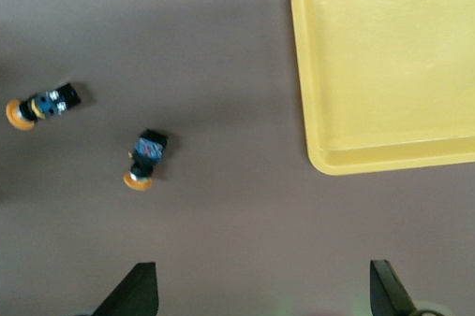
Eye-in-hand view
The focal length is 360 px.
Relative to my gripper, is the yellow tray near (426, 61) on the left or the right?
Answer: right
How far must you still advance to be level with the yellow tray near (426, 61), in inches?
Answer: 12.2
